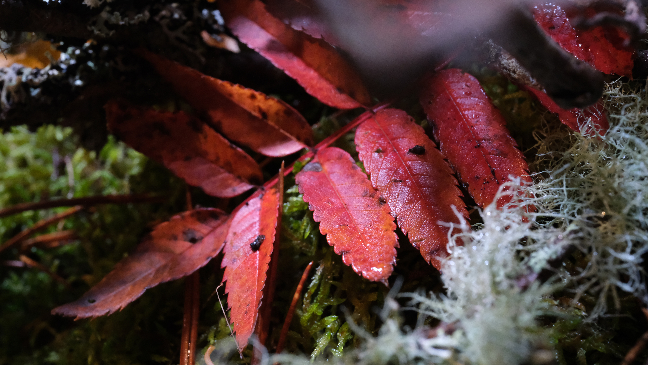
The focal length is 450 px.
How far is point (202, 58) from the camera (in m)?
0.105
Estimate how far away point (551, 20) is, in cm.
8.2
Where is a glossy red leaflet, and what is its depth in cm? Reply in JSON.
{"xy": [155, 262], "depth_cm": 8.8}
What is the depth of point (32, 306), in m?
0.127
